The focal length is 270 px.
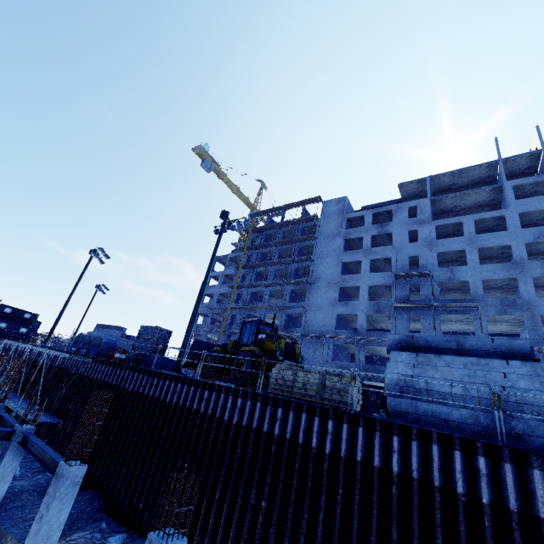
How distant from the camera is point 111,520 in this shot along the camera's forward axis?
1205 centimetres

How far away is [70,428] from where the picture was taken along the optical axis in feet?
56.0

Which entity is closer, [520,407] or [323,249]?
[520,407]

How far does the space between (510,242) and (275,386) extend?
32.2 metres

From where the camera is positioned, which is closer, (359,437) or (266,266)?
(359,437)

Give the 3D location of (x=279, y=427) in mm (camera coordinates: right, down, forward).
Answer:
(263, 5685, 9914)

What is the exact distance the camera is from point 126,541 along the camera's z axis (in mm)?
10742

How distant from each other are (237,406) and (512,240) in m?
34.2

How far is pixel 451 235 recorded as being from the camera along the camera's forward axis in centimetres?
3672

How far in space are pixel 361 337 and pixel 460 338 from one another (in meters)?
23.6

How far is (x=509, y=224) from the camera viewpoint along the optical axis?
30.4m

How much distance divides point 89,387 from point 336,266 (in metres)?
32.2

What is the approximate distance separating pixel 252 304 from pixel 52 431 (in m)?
30.6

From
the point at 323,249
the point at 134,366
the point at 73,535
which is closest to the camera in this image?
the point at 73,535

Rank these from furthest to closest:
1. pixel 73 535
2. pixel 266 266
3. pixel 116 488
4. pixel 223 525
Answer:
pixel 266 266 > pixel 116 488 > pixel 73 535 > pixel 223 525

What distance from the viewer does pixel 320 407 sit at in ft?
31.0

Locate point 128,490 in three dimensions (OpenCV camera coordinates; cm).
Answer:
(-657, 1003, 1247)

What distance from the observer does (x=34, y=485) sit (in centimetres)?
1408

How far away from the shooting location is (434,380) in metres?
8.60

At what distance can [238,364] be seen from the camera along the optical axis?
15016 millimetres

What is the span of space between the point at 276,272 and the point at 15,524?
40936 millimetres

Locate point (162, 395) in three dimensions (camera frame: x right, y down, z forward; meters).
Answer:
(-5.57, 6.31, 13.87)

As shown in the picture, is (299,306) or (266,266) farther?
(266,266)
